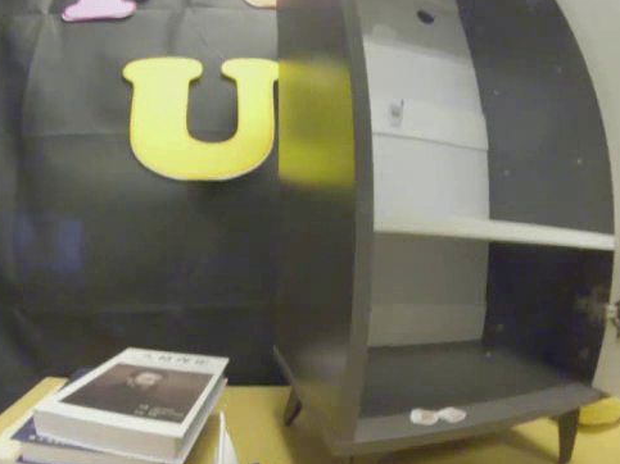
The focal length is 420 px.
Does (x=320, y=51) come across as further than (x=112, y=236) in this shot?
No

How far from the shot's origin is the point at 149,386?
17.16 inches

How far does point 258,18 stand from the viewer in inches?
34.71

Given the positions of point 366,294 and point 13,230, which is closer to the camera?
point 366,294

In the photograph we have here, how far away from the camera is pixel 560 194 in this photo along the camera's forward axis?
52.7cm

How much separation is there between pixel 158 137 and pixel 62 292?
39.3cm

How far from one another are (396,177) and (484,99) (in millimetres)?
283

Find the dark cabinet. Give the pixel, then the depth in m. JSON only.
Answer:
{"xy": [325, 196], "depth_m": 0.403}

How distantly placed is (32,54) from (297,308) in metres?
0.859

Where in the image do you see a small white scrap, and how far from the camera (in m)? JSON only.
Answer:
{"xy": [433, 417], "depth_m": 0.347}

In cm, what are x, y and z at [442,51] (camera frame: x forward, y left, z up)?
(70.4, -27.3, 40.0)

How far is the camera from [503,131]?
0.656 m

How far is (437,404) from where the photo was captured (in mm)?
377

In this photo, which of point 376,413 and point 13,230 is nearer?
point 376,413

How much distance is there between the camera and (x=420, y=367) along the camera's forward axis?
496 mm

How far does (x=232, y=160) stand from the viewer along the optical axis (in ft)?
2.525

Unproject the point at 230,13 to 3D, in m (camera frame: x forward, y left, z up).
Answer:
(0.864, 0.159, 0.617)

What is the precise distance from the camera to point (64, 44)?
731 millimetres

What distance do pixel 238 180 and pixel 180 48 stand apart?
1.285ft

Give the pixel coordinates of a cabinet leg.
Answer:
[570,435]
